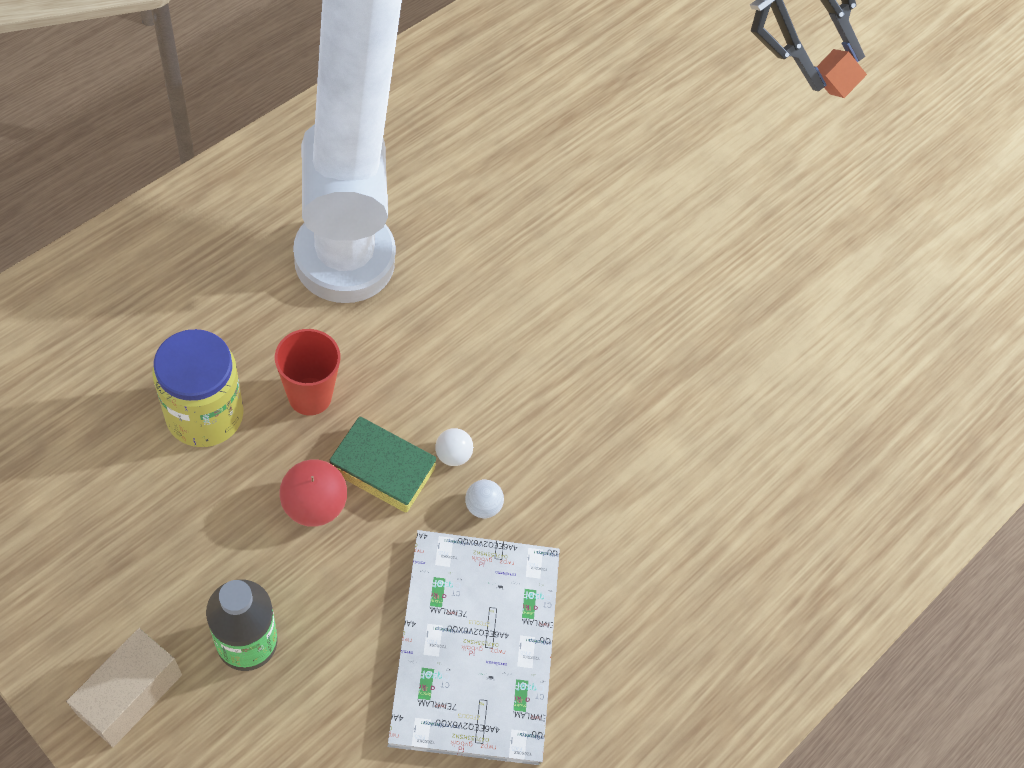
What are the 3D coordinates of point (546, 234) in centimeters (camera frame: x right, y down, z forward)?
(4.4, -19.0, 158.7)

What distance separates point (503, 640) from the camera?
1314 millimetres

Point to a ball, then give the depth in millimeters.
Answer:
(454, 447), 1388 millimeters

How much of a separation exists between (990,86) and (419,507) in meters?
1.056

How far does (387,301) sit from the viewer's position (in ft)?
4.966

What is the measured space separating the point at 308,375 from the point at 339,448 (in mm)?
110

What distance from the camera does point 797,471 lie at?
147.0 cm

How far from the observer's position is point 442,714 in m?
1.271

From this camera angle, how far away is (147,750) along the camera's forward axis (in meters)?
1.240

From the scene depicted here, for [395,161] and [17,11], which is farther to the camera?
[17,11]

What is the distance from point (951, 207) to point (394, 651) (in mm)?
961

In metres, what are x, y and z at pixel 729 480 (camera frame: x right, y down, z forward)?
(0.254, 0.113, 1.454)

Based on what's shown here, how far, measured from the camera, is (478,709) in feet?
4.191

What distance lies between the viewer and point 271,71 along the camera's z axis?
2.487 m

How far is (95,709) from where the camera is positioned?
119.1 cm

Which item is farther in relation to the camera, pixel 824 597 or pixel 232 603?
pixel 824 597

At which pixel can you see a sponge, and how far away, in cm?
(383, 464), 138.1 cm

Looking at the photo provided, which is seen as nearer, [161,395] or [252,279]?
[161,395]

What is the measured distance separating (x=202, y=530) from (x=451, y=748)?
358 millimetres
